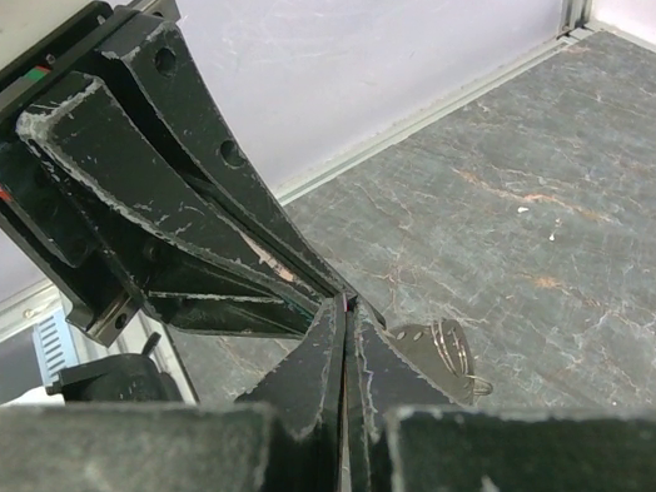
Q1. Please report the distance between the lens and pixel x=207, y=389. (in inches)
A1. 20.1 inches

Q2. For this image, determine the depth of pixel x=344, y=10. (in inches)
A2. 24.5 inches

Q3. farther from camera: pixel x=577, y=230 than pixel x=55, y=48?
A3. Yes

